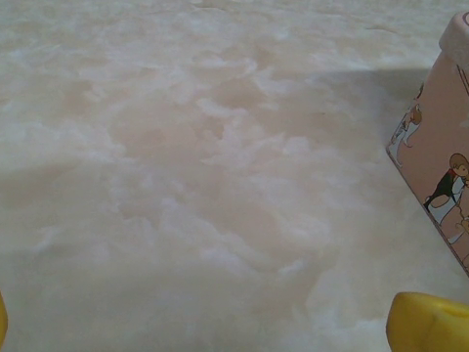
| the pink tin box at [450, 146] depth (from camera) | 7.3 in. |
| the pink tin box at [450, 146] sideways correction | Right: 4.9 in. |
